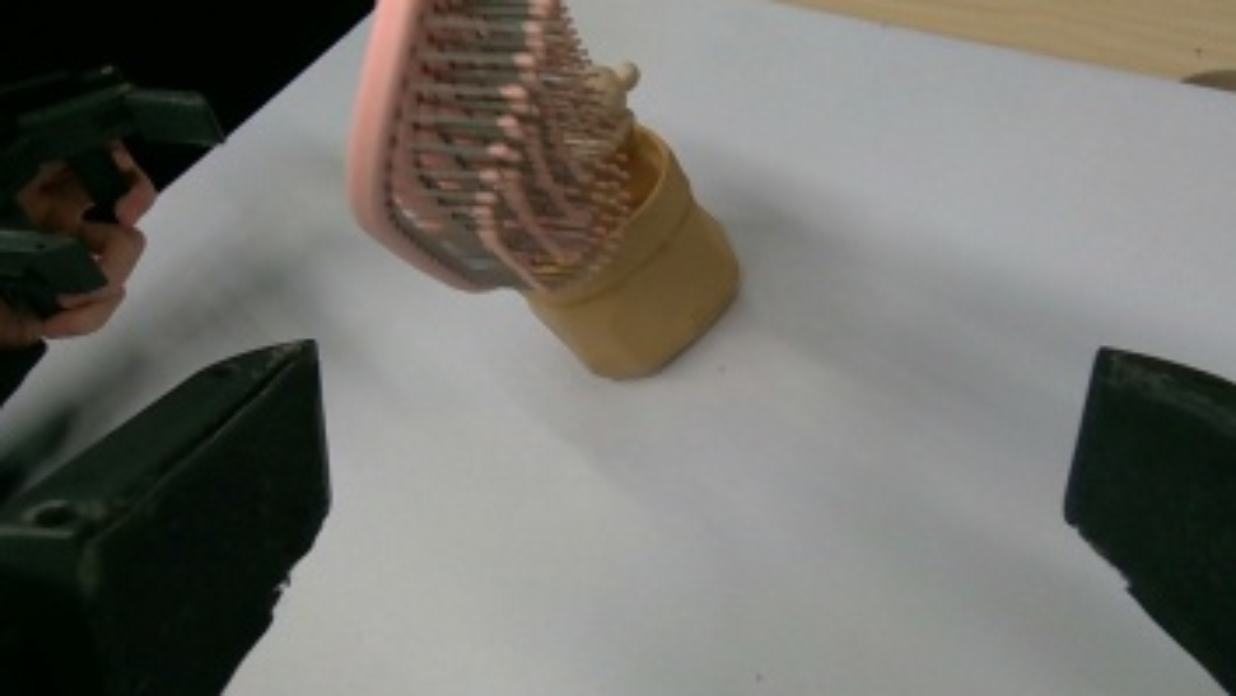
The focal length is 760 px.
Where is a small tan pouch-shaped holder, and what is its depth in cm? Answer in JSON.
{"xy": [642, 274], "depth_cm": 27.1}
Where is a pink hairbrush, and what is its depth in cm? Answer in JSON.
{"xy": [463, 99], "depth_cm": 15.1}
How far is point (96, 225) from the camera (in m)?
0.39
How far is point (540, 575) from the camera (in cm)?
28.0
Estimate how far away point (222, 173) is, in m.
0.55
